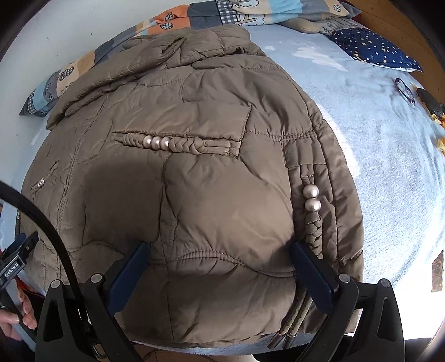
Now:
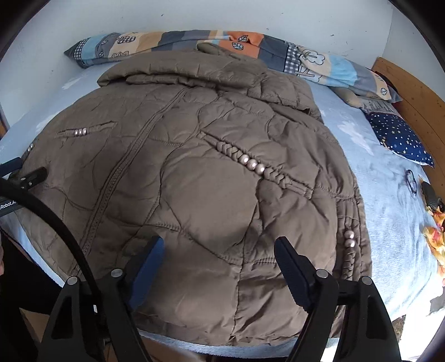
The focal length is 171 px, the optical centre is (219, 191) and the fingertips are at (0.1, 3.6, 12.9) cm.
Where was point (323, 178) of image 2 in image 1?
[256, 119]
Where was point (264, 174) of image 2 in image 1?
[170, 148]
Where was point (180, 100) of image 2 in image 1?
[102, 109]
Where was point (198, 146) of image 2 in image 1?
[109, 149]
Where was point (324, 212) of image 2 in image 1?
[259, 172]
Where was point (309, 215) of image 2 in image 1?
[231, 185]
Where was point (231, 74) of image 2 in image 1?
[139, 58]
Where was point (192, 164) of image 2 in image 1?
[102, 172]
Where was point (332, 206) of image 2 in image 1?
[275, 157]
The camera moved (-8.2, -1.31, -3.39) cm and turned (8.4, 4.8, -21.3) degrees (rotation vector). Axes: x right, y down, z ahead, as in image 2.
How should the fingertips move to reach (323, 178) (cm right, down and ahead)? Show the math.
Same point in image 1: (256, 119)
Lens distortion: too large to triangulate
Estimated depth ≈ 16.4 cm
Right of the camera ≈ 11.5 cm
Down from the camera ≈ -1.5 cm
From the fingertips = (right, down, depth) − fingertips = (11.5, -1.5, 16.4) − (0.1, 3.6, 12.9) = (11.4, -5.1, 3.5) cm
Would closing now pinch that exact spot? no
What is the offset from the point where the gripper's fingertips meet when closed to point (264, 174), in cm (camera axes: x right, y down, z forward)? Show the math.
Same point in image 1: (170, 148)
Lens distortion: small
Corrected for the turn = (170, 148) rotated by (-8.4, -4.8, 21.3) degrees = (171, 155)
Disparity in x = 171 − 264 = -93 px
Pixels from centre = 171 − 219 = -48 px
Depth = (focal length × move right − pixels from centre × move ahead) / disparity = (171 × (-8.2) − (-48) × (-3.39)) / (-93) = (-1402.2 − 162.72) / (-93) = -1564.92 / (-93) = 16.8 cm
Right of the camera = (x − centre x) × depth / focal length = (264 − 219) × 16.8 / 171 = 4.4 cm
Down from the camera = (y − centre y) × depth / focal length = (174 − 191) × 16.8 / 171 = -1.7 cm
From the fingertips = (right, down, depth) − fingertips = (4.4, -1.7, 16.8) − (0.1, 3.6, 12.9) = (4.3, -5.3, 3.9) cm
Would closing now pinch that exact spot? no
